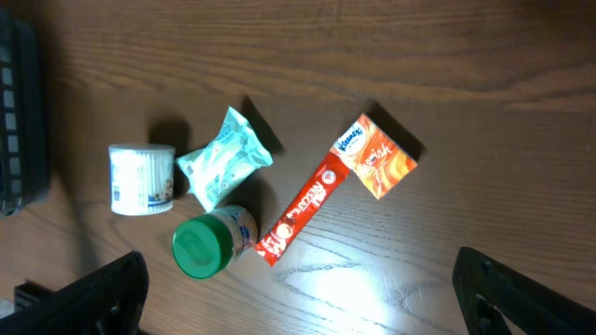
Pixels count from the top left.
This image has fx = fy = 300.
Input: If you read the image row by row starting at the top edge, which of the green-lidded bottle located at x=214, y=237 or the pale green wipes pouch comes up first?
A. the pale green wipes pouch
B. the green-lidded bottle
Output: A
Input: A curtain is raised over the photo from its bottom edge. Which of the pale green wipes pouch or the green-lidded bottle located at x=214, y=237 gets covered first?
A. the pale green wipes pouch
B. the green-lidded bottle
Output: B
